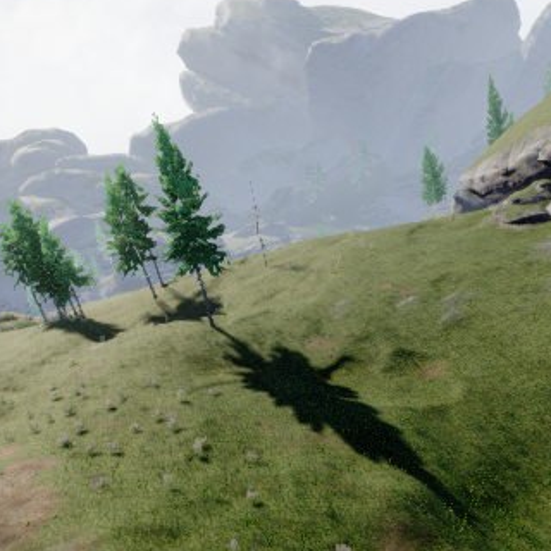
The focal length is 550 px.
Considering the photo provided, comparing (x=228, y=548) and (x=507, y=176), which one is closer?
(x=228, y=548)

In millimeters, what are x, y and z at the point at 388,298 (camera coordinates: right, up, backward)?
(7617, -1982, -41127)

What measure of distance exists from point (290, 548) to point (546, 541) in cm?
1001

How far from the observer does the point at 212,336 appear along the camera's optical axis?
132 feet

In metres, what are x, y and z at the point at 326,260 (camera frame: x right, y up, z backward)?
(4.24, 0.94, -52.94)

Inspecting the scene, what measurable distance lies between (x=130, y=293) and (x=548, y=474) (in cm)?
4954

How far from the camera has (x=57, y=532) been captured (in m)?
17.9

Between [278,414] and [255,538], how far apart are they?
1071 centimetres

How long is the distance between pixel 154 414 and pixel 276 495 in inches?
396

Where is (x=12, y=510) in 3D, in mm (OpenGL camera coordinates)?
(-10579, -9488, -19744)

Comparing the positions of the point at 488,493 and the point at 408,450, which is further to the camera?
the point at 408,450

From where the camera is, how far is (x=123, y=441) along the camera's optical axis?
26941mm

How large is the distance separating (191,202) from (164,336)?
10.1 m

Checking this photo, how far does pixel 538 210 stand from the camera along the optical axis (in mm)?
46781

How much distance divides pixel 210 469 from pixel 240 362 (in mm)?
12856

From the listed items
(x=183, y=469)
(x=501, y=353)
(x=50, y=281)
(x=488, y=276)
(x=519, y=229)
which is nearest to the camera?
(x=183, y=469)

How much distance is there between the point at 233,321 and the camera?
4267cm

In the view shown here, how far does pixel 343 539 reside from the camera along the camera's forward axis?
2035 centimetres

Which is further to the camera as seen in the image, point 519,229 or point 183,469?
point 519,229

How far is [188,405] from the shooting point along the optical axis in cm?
3059

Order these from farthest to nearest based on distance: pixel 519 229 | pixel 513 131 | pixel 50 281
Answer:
1. pixel 513 131
2. pixel 50 281
3. pixel 519 229

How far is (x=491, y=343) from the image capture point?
33933 mm

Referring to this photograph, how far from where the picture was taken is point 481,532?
2207 cm
